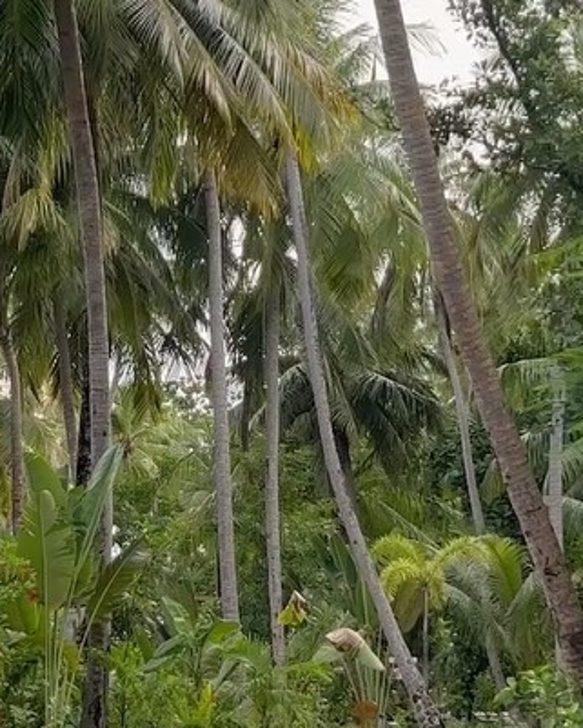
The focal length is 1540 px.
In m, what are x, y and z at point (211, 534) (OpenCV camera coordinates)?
(-1.61, 3.44, 31.03)

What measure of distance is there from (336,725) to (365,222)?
9265 mm

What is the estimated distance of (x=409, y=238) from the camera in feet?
93.5

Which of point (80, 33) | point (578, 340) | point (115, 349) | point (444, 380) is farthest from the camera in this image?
point (444, 380)

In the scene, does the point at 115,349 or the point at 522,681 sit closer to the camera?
the point at 522,681

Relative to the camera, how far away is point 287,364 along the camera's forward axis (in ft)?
106

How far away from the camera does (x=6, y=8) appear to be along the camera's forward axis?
15.8 metres

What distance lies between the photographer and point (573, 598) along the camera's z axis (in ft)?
32.7

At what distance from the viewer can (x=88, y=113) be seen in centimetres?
1651

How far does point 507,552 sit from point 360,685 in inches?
203

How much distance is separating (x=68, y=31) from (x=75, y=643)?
633cm

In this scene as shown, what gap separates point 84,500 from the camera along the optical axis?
50.3 ft

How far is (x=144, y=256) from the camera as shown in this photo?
79.5 ft

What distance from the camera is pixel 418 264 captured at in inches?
1151

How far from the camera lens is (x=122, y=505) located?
107ft

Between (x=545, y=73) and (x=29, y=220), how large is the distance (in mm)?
8660

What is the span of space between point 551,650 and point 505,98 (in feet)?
48.6

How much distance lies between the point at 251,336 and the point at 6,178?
327 inches

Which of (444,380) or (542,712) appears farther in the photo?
(444,380)

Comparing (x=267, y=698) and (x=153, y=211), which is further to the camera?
(x=153, y=211)

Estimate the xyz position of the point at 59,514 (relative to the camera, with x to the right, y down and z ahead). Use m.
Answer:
(-2.28, 1.48, 15.16)

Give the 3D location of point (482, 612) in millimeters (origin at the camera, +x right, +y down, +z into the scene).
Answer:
(3470, 4527, 27898)

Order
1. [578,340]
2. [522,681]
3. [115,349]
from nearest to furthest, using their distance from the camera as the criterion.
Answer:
[522,681], [578,340], [115,349]
